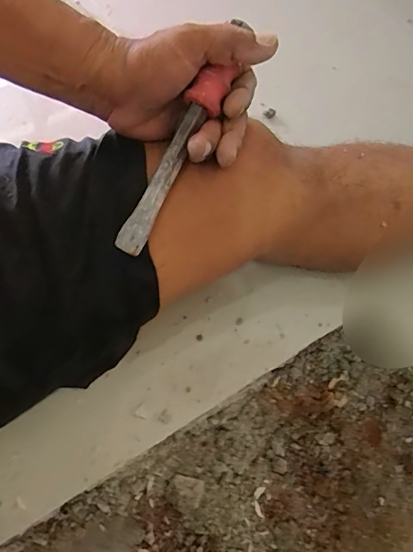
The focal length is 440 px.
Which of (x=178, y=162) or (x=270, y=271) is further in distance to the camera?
(x=270, y=271)

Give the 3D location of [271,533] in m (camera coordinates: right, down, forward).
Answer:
(0.061, 0.241, 0.410)

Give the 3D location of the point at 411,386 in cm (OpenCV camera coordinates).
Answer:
(21.1, 11.3, 45.0)

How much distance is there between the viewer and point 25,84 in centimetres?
34.6

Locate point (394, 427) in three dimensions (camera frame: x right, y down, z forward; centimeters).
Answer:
(19.1, 15.3, 44.5)

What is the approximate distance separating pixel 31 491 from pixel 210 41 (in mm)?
390

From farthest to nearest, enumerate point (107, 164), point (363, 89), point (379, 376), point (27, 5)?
1. point (363, 89)
2. point (379, 376)
3. point (107, 164)
4. point (27, 5)

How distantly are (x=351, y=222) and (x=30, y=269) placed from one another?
290mm

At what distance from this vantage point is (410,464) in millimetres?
427

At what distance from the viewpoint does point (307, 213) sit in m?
0.407

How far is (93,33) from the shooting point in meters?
0.325

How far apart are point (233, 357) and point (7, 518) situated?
0.782 feet

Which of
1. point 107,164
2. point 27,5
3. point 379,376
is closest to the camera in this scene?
point 27,5

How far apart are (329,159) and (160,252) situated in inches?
7.68

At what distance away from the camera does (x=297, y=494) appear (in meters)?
0.429

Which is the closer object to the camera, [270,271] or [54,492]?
[54,492]

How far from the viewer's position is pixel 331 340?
48.4 cm

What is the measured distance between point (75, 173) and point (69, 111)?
0.233 m

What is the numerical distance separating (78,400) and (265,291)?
0.217m

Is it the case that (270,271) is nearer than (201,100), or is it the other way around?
(201,100)

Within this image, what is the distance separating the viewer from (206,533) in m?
0.409

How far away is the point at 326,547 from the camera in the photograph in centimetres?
39.6

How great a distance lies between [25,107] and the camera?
559 millimetres
